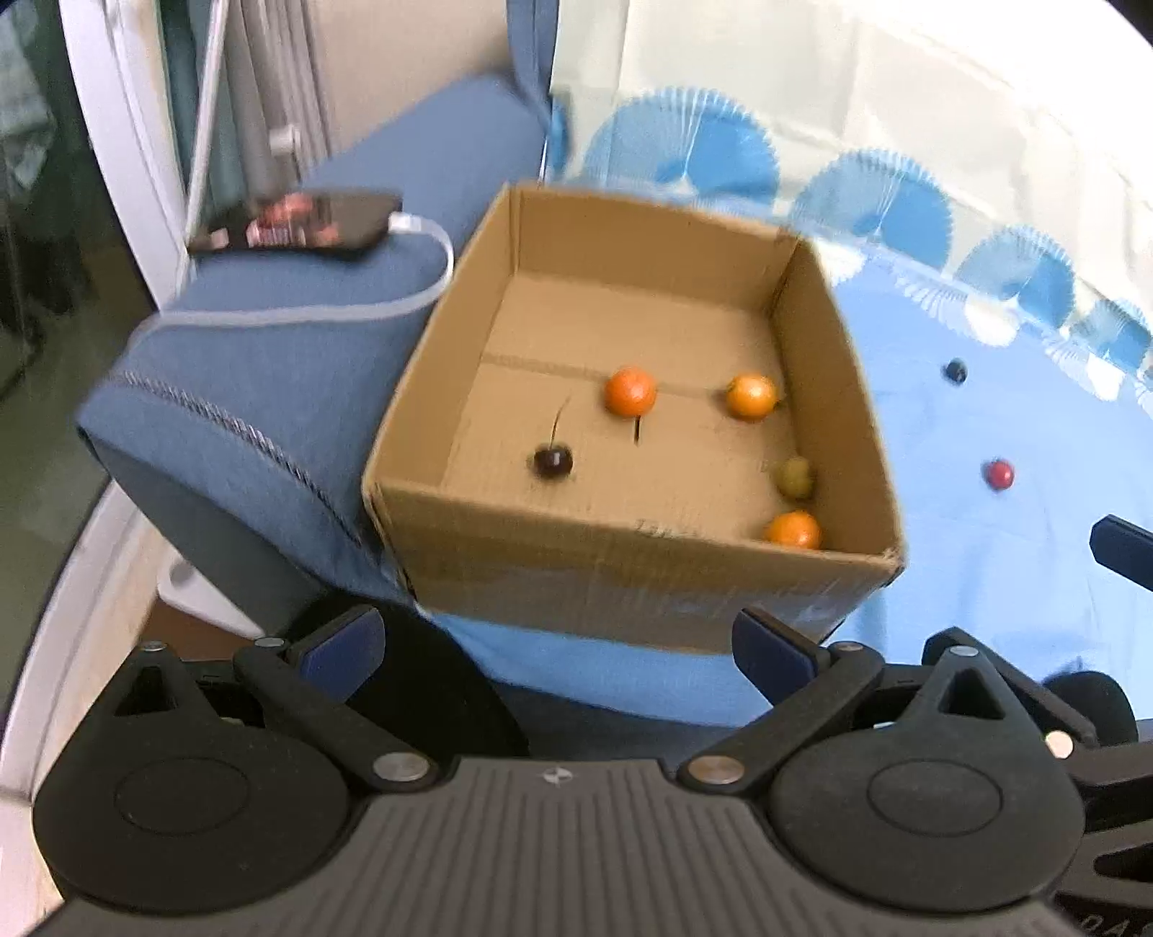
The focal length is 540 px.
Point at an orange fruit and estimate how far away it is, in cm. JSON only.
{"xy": [630, 392], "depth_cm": 39.2}
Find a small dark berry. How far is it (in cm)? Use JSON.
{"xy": [957, 370], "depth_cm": 48.7}
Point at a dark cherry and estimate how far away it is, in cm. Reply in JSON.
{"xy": [552, 462], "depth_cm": 35.5}
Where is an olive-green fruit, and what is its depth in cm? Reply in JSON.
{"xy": [795, 476], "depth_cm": 35.4}
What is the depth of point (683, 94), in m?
0.545
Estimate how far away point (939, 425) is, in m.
0.458
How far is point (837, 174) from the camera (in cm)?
57.0
